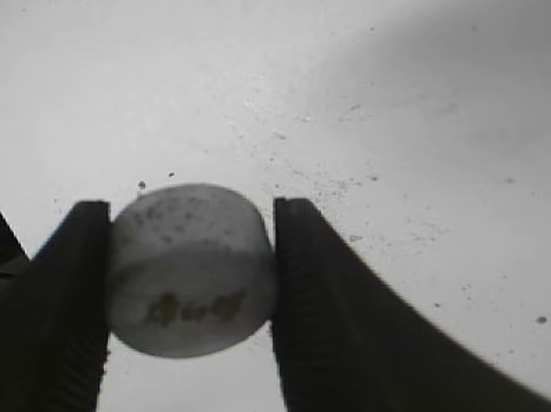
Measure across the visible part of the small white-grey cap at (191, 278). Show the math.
Physical size ~ 2.9 cm
Edges: (191, 184), (191, 357)
Size in pixels = 357 - 184 = 173 px
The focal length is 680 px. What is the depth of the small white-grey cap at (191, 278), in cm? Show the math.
Distance = focal length * physical size / size in pixels = 680 * 2.9 / 173 = 11.4 cm
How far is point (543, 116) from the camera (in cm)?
20.0
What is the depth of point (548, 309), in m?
0.21
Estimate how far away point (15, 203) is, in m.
0.28
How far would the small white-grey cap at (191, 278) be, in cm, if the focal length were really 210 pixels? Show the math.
Distance = focal length * physical size / size in pixels = 210 * 2.9 / 173 = 3.5 cm
